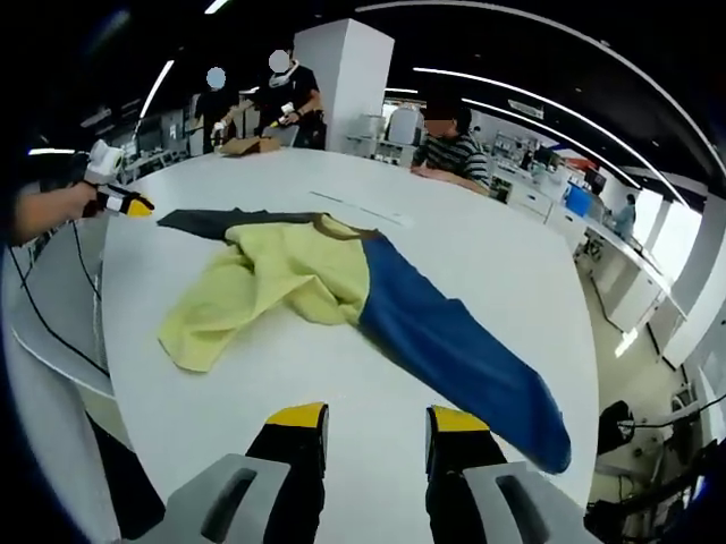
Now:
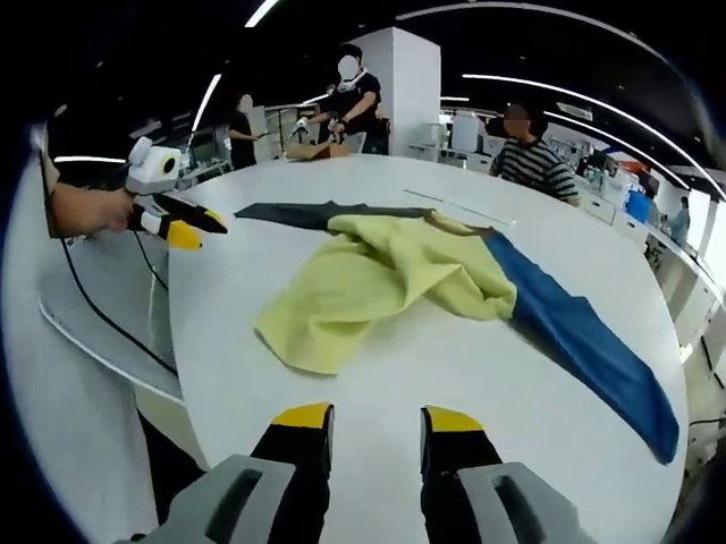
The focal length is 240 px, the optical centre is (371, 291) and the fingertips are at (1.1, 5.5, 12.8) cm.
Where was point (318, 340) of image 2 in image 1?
[190, 346]
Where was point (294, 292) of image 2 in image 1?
[184, 305]
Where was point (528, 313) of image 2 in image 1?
[373, 319]
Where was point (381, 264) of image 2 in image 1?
[254, 275]
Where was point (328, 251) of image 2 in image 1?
[216, 264]
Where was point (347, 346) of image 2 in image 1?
[215, 350]
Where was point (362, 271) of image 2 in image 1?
[237, 282]
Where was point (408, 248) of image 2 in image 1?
[272, 261]
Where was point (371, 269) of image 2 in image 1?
[244, 280]
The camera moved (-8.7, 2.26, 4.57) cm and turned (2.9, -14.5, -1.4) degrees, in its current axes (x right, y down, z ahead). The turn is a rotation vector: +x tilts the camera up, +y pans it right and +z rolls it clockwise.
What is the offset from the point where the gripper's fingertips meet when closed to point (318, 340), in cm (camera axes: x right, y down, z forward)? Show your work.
Match in image 1: (190, 346)
Lens distortion: too large to triangulate
Depth by eye: about 17.7 cm
Right of the camera: about -4.1 cm
Down from the camera: about 3.8 cm
Offset = (right, down, depth) - fingertips = (-4.1, 3.8, 17.7) - (1.1, 5.5, 12.8) = (-5.2, -1.7, 4.9) cm
Would closing now pinch that exact spot? no
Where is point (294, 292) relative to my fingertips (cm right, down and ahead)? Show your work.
Match in image 1: (184, 305)
Lens distortion: too large to triangulate
Depth by eye: about 22.7 cm
Right of the camera: about -7.6 cm
Down from the camera: about 0.2 cm
Offset = (right, down, depth) - fingertips = (-7.6, 0.2, 22.7) - (1.1, 5.5, 12.8) = (-8.7, -5.3, 9.9) cm
Would closing now pinch that exact spot? no
